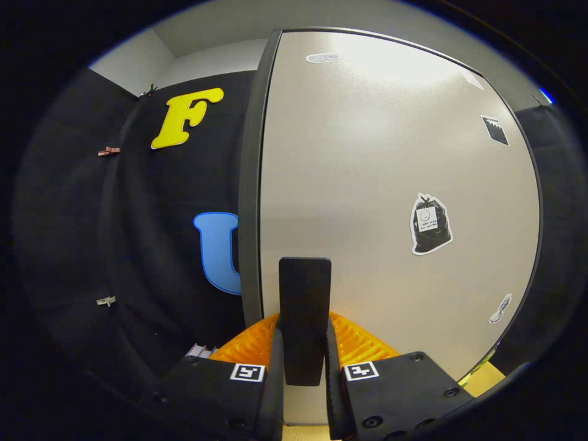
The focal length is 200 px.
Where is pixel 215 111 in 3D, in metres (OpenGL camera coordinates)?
(-0.291, 0.456, -0.590)

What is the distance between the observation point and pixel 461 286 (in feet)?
0.422

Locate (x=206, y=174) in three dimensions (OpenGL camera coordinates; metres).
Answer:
(-0.291, 0.176, -0.604)

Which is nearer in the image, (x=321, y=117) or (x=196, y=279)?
(x=321, y=117)

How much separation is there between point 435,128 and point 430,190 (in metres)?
0.073

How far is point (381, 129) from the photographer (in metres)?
0.137

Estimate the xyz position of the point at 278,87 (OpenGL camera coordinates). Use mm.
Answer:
(-16, 140, -145)

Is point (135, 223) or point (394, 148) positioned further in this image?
point (135, 223)

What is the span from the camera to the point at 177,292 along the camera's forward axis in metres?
0.594

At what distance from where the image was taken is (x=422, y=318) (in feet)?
0.433

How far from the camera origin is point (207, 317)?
60.6cm

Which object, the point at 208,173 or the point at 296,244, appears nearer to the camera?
the point at 296,244

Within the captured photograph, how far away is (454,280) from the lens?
130 millimetres

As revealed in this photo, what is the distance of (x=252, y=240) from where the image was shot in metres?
0.149

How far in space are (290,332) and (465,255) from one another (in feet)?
0.539

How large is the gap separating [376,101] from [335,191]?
0.349 ft

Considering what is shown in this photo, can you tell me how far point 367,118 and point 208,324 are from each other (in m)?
0.812

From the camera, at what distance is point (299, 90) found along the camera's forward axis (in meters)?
0.143

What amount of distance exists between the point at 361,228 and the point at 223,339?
30.50 inches

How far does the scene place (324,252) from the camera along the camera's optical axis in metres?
0.141

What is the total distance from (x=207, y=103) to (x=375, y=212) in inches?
30.82
